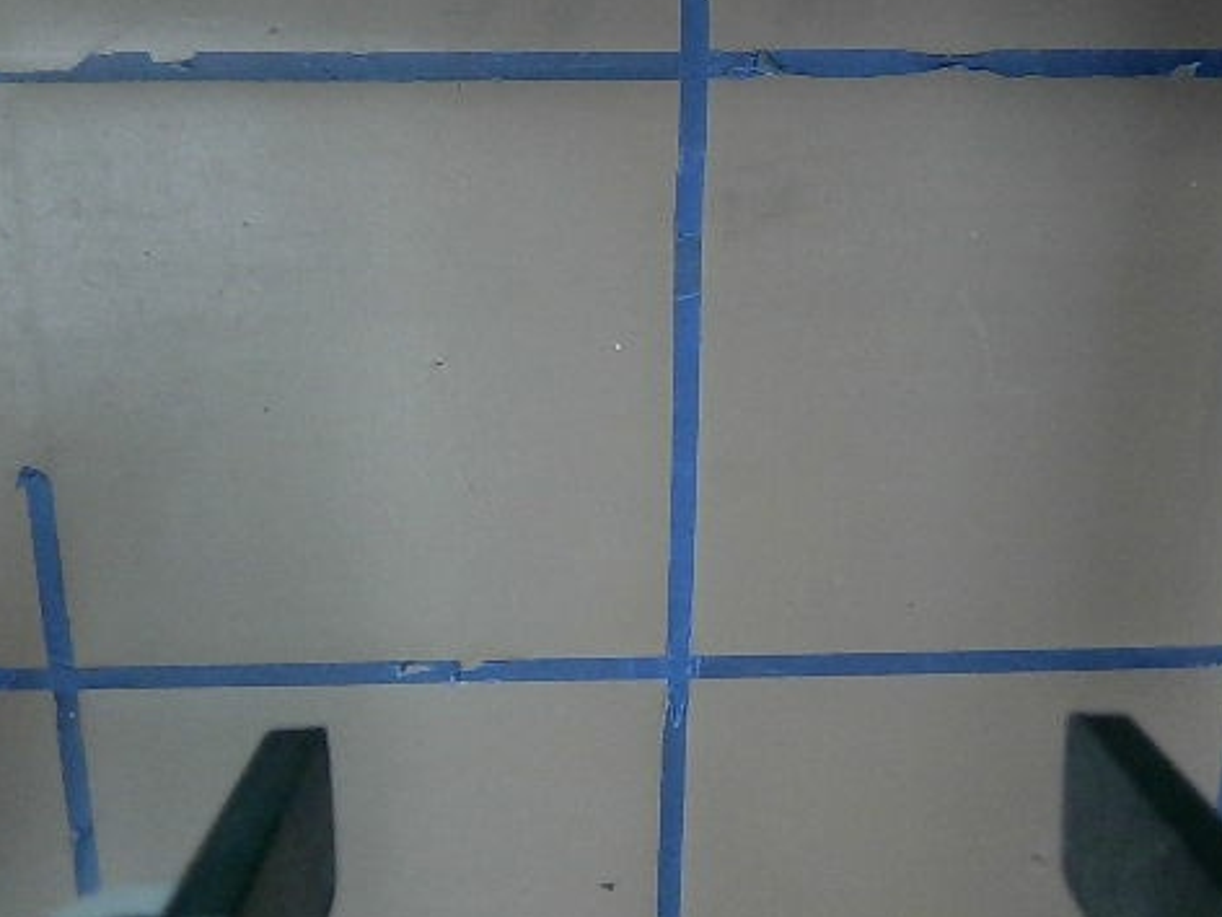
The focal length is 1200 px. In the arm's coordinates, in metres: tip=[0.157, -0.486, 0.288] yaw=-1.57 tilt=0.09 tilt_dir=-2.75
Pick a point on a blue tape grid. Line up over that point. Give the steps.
Blue tape grid: at (684, 338)
Going straight down, the gripper lands at: (607, 317)
Offset right in the picture: about 0.028 m
Offset up in the picture: about -0.009 m
Picture right, in the arm's axes = (cos(yaw), sin(yaw)) = (cos(-1.57), sin(-1.57)) = (0.001, -1.000)
Picture up, in the arm's axes = (-sin(yaw), cos(yaw)) = (1.000, 0.001)
Move = offset right * picture right + offset up * picture up = 0.028 * (0.001, -1.000) + (-0.009) * (1.000, 0.001) = (-0.009, -0.028) m
New position = tip + move = (0.157, -0.486) + (-0.009, -0.028) = (0.148, -0.514) m
Distance to move = sqrt((-0.009)^2 + (-0.028)^2) = 0.029 m
Lined up before the move (within 0.02 m)? 0.029 >= 0.02, so no
